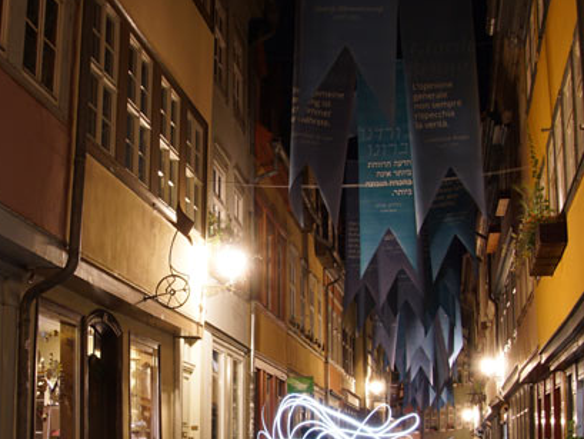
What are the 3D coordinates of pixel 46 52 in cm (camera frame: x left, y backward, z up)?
(275, -1215, 186)

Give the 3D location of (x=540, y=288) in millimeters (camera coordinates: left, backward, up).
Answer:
(-4695, -20811, -1315)

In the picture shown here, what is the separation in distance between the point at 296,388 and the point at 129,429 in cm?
902

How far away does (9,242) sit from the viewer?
35.0 ft

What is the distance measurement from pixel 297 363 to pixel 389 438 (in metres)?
18.1

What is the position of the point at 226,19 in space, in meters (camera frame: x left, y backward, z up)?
(1.40, -23.08, 4.18)

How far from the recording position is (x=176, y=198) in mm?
17588

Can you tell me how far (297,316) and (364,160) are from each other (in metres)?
11.9

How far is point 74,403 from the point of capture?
539 inches

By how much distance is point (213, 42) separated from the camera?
66.1 feet

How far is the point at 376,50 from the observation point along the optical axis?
45.0 feet

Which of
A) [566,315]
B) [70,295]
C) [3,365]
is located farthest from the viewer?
[566,315]

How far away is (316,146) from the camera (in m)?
18.3

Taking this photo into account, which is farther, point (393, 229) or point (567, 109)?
point (393, 229)

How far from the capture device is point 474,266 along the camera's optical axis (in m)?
50.3

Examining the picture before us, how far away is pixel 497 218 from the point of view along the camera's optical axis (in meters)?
27.2

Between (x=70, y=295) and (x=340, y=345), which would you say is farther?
(x=340, y=345)

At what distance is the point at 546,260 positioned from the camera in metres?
16.4

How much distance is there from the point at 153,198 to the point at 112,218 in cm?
189

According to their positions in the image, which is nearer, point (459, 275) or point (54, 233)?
point (54, 233)

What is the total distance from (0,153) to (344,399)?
36.1 metres

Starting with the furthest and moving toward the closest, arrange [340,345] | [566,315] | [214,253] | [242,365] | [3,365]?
[340,345]
[242,365]
[214,253]
[566,315]
[3,365]

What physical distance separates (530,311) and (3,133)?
51.0 ft
